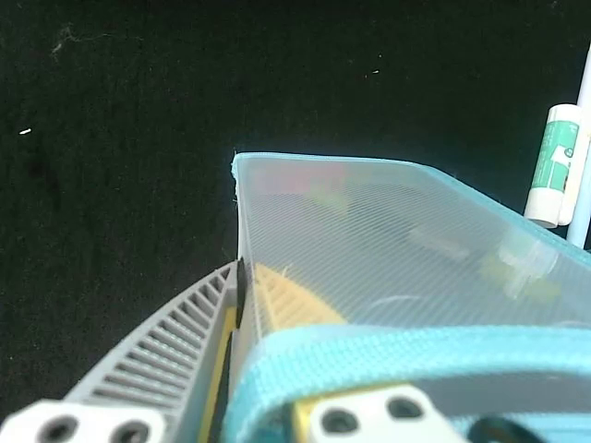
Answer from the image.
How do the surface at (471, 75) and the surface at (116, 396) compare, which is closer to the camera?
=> the surface at (116, 396)
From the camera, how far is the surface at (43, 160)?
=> 353 millimeters
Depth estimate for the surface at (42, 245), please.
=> 351 millimeters
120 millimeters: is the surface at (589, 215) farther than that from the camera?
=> yes
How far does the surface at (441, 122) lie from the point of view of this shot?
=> 335 millimeters
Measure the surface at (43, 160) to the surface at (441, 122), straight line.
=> 328 millimeters
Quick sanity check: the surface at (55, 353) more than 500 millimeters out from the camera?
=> no
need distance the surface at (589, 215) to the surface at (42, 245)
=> 407 millimeters
